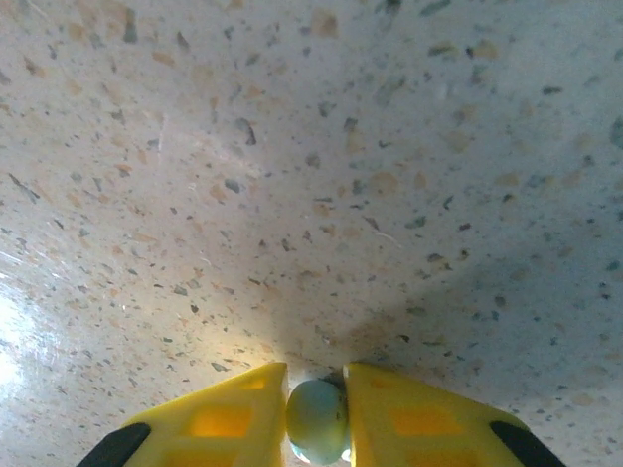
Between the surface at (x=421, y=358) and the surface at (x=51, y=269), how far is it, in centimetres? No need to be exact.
I'd say 9 cm.
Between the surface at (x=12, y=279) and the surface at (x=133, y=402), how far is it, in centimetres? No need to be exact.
I'd say 5 cm.
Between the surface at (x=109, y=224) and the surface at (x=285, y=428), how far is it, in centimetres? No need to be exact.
I'd say 6 cm.
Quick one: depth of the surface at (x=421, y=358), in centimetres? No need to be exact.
The depth is 8 cm.
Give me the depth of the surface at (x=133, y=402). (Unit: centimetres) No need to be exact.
That's 12 cm.
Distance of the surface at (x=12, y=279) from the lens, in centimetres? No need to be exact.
10 cm from the camera.
